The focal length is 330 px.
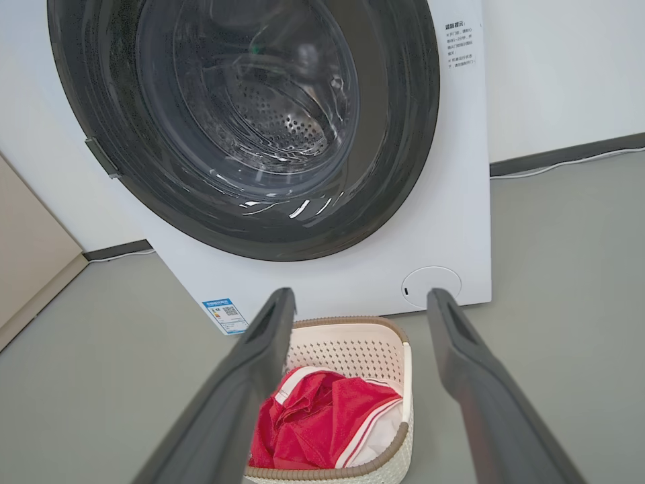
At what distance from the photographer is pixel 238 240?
21.54 inches

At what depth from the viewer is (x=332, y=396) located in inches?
19.45

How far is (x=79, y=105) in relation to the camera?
445 millimetres

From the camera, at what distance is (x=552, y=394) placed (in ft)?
1.430

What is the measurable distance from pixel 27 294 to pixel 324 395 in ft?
4.204

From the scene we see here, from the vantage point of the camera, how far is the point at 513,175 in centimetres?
86.6

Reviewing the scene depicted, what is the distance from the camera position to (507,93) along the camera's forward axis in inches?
30.20

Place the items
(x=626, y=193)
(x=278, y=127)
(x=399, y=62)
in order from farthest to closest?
(x=626, y=193) → (x=278, y=127) → (x=399, y=62)

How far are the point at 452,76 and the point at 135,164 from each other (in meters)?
0.441

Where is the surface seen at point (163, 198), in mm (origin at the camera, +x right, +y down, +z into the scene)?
(-237, -64, 520)

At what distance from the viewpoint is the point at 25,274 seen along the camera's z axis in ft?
4.074

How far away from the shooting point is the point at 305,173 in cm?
49.1

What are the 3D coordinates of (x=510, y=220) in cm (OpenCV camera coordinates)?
(44.1, -4.9, 73.8)

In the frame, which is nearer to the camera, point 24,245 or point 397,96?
point 397,96

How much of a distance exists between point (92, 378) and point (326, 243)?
2.435 ft

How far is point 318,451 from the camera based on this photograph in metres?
0.435

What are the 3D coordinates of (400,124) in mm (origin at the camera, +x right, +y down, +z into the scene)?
(92, -139, 384)

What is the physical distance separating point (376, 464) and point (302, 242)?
31.0cm

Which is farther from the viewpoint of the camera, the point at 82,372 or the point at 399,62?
the point at 82,372

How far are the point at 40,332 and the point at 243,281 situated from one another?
37.48 inches

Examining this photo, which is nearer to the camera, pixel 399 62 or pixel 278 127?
pixel 399 62

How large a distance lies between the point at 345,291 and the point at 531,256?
38.7cm

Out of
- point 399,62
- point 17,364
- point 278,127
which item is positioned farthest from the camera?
point 17,364
